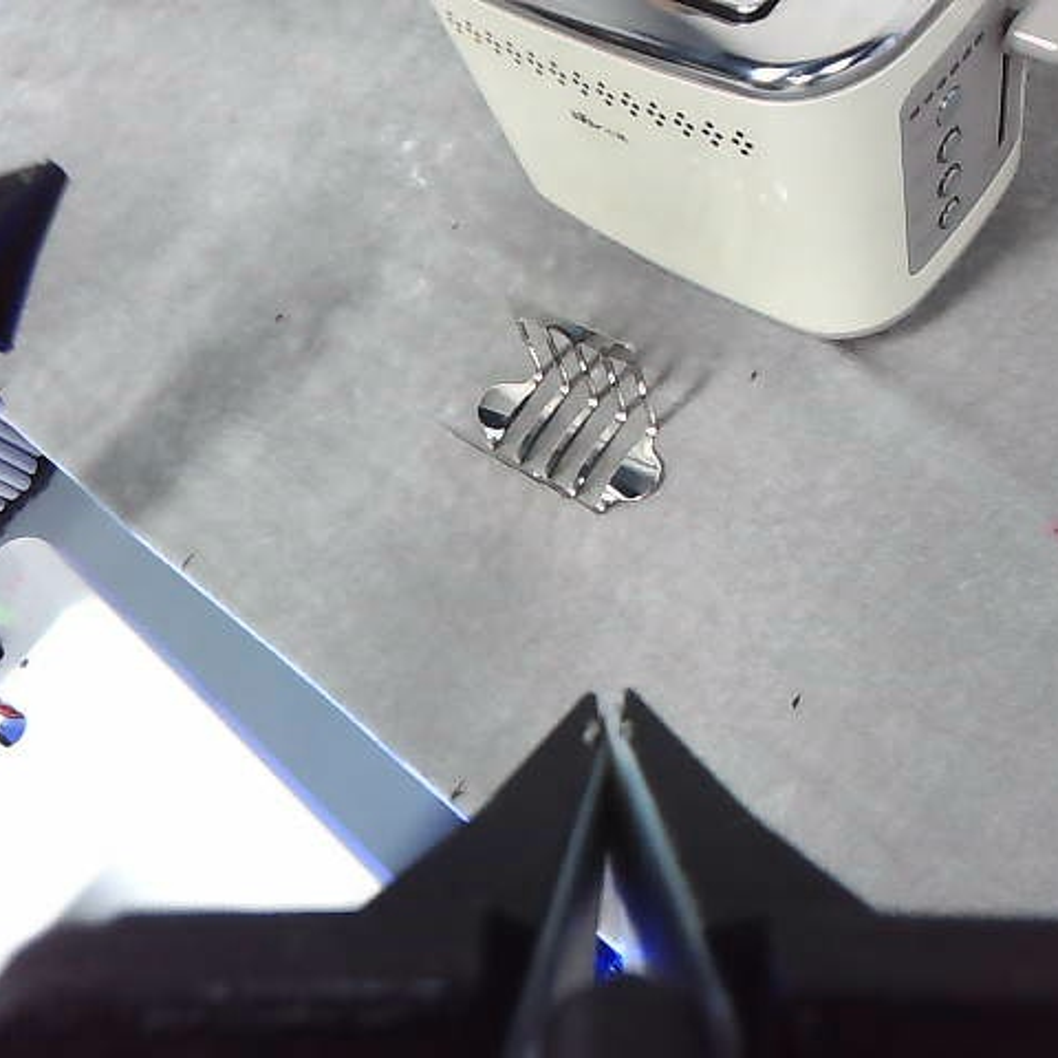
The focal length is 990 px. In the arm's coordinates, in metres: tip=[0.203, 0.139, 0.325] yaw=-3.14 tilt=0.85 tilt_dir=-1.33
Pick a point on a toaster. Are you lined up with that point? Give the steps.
Toaster: pixel (801, 155)
Spot straight below the gripper: (800, 930)
Offset right in the picture ≈ 0.028 m
Offset up in the picture ≈ 0.247 m
Picture right, in the arm's axes = (cos(yaw), sin(yaw)) = (cos(-3.14), sin(-3.14)) = (-1.000, -0.002)
Picture up, in the arm's axes = (-sin(yaw), cos(yaw)) = (0.002, -1.000)
Move = offset right × picture right + offset up × picture up = 0.028 × (-1.000, -0.002) + 0.247 × (0.002, -1.000) = (-0.028, -0.247) m
Target = tip + move = (0.203, 0.139) + (-0.028, -0.247) = (0.175, -0.108) m
Distance to move = √((-0.028)² + (-0.247)²) = 0.249 m
Lined up (within 0.02 m)? 0.249 ≥ 0.02, so no
